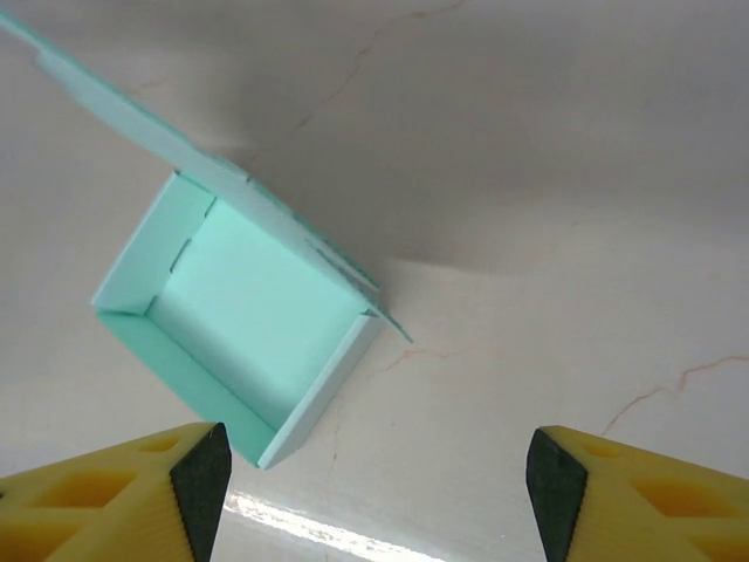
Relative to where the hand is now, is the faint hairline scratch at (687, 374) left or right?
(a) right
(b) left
a
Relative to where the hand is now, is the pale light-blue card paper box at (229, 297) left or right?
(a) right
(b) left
b
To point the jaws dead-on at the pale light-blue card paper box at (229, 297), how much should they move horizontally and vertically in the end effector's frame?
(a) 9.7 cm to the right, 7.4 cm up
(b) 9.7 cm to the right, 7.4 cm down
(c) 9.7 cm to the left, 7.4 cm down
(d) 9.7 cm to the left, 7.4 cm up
c
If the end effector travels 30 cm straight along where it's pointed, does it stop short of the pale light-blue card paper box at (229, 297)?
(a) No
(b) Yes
a
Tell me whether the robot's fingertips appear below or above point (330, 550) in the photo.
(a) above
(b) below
a
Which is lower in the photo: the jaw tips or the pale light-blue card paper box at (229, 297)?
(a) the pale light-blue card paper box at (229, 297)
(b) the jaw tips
b
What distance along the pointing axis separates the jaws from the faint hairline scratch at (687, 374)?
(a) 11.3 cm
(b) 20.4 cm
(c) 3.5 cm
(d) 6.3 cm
a
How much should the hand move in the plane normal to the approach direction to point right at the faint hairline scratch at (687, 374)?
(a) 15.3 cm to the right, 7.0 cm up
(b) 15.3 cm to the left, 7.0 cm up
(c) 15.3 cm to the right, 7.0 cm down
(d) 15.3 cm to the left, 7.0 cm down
c
